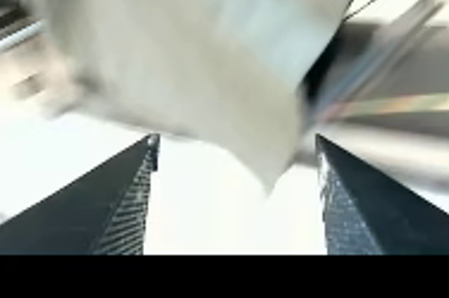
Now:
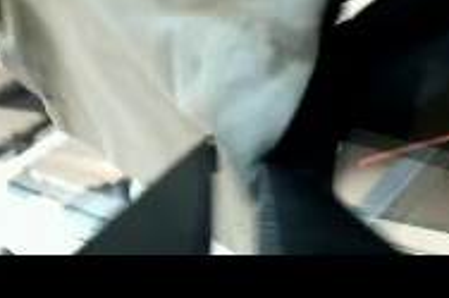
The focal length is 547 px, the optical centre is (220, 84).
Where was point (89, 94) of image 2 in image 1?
[111, 17]
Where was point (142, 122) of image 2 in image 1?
[162, 44]
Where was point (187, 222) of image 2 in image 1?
on the gripper
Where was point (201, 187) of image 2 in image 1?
on the gripper
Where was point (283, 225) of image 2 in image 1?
on the gripper
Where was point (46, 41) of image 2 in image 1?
out of view
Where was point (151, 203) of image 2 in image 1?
on the gripper
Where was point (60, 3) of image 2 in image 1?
out of view
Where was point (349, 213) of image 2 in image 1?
on the gripper
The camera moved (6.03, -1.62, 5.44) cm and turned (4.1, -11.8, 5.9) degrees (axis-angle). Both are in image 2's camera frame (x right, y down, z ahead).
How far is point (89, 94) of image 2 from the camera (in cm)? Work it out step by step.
Match in image 1: (111, 17)
Lens distortion: small
Without the rotation = (111, 17) rotated by (-4.1, 11.8, -5.9) degrees = (221, 63)
Disparity in x = 221 - 89 = 132 px
Pixels from centre = 221 - 220 = 1 px
Depth = (focal length * move right - pixels from centre * move ahead) / disparity = (547 * 6.03 - 1 * 5.44) / 132 = (3298.41 - 5.44) / 132 = 3292.97 / 132 = 24.9 cm
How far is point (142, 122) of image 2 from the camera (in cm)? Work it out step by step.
Match in image 1: (162, 44)
Lens distortion: small
Without the rotation = (162, 44) rotated by (-4.1, 11.8, -5.9) degrees = (273, 84)
Disparity in x = 273 - 142 = 131 px
Pixels from centre = 273 - 220 = 53 px
Depth = (focal length * move right - pixels from centre * move ahead) / disparity = (547 * 6.03 - 53 * 5.44) / 131 = (3298.41 - 288.32) / 131 = 3010.09 / 131 = 23.0 cm
